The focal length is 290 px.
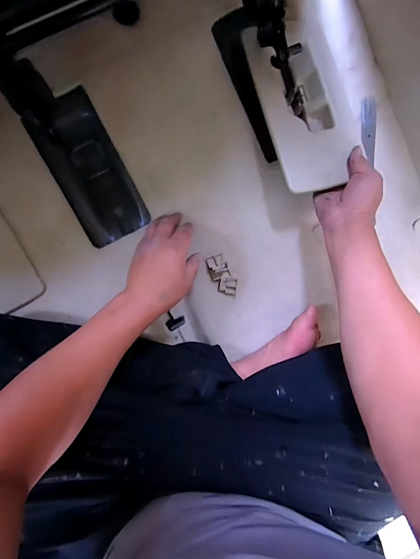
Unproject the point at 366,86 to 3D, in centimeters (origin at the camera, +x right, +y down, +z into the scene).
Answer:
(25.8, -31.9, 48.6)

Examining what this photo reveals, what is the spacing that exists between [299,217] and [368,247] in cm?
14.2

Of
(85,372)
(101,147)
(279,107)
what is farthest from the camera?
(101,147)

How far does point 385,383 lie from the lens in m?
0.32

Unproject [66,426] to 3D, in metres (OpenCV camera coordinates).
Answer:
(-0.159, 0.163, 0.327)

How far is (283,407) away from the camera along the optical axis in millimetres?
412

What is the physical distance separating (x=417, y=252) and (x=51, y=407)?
1.983 ft

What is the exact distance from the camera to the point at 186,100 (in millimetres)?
456

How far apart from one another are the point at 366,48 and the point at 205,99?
28.3 cm

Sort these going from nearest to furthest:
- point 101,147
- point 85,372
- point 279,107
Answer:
point 85,372 < point 279,107 < point 101,147

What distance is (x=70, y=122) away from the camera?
1.480ft

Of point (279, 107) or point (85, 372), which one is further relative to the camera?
point (279, 107)

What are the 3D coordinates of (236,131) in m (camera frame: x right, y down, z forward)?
(0.043, -0.238, 0.472)

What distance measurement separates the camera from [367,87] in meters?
0.49

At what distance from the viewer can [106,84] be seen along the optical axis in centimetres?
45.1

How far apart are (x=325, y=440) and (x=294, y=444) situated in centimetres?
4.1

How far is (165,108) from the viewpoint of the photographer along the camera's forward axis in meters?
0.46

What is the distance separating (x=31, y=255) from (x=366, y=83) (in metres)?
0.61

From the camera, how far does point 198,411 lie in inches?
17.13

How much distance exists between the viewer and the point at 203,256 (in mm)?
492

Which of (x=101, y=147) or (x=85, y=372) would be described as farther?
(x=101, y=147)

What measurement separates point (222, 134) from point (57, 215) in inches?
11.57
